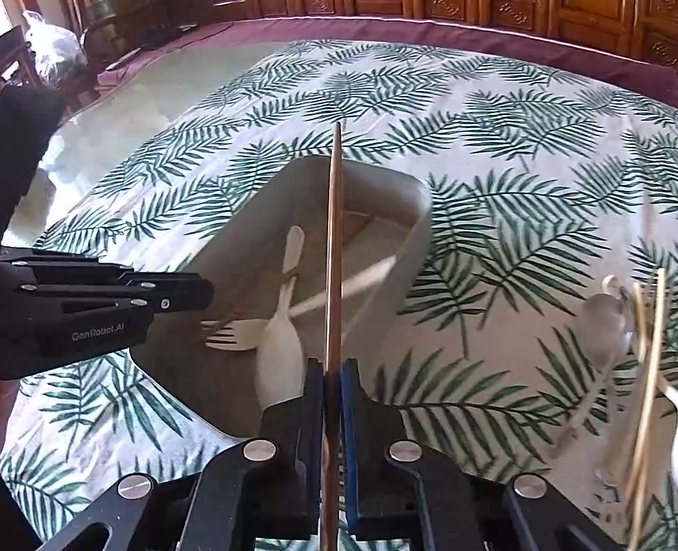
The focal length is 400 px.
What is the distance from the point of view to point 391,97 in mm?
476

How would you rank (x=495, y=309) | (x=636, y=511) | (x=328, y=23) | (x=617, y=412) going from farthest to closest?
(x=328, y=23) → (x=495, y=309) → (x=617, y=412) → (x=636, y=511)

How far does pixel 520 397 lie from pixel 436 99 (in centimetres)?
38.1

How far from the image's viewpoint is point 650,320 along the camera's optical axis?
22.5 cm

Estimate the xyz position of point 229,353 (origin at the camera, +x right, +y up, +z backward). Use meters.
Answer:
(-0.074, -0.053, -0.260)

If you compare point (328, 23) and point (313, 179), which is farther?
point (328, 23)

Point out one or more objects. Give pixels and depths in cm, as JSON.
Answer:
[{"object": "purple underlay", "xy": [399, 28], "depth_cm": 100.7}]

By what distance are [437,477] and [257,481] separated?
0.118 ft

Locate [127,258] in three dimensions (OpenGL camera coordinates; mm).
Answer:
(-203, 16, -346)

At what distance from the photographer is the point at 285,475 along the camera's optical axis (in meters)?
0.075

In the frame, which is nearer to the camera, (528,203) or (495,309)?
(495,309)

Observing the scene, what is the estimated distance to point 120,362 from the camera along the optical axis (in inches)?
10.68

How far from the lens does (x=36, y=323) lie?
4.18 inches

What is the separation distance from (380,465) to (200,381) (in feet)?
0.657

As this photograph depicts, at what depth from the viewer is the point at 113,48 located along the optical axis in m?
1.356

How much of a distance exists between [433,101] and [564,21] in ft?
2.816

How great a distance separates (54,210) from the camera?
17.44 inches

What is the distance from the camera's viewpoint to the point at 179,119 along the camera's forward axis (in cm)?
53.4
